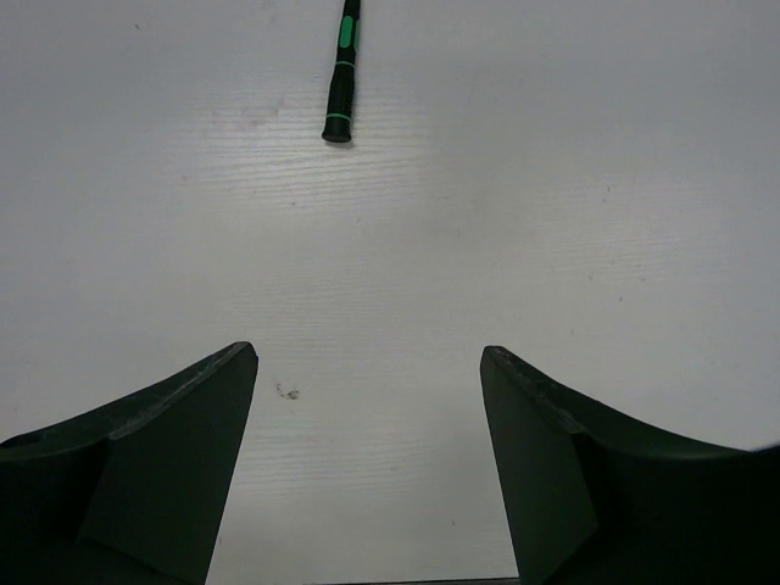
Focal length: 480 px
In the left-right direction, how far is the black-green screwdriver at (336, 131) from the fingers?
A. 26 mm left
B. 26 mm right
Answer: A
How far off is the black-green screwdriver at (336, 131) from whoever took this picture?
A. 33 mm
B. 69 mm
C. 304 mm
D. 145 mm
Answer: C
